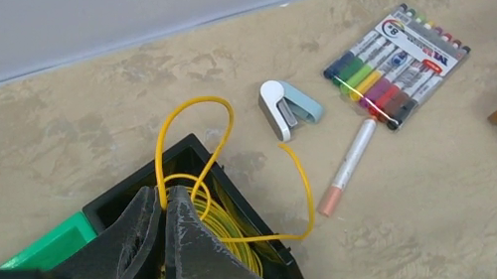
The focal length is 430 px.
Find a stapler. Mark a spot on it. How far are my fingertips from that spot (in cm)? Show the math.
Where the fingertips would meet: pixel (165, 196), depth ≈ 14.8 cm
Stapler: pixel (285, 104), depth ≈ 46.0 cm
Forward = object depth - fingertip depth = 46.0 - 14.8 = 31.2 cm
Right of the fingertips ≈ 11.3 cm
Down from the fingertips ≈ -4.6 cm
Straight-line distance = √(forward² + right² + down²) = √(31.2² + 11.3² + (-4.6)²) = 33.5 cm
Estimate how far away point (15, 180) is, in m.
0.472
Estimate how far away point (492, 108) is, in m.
0.461
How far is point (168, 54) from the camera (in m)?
0.522
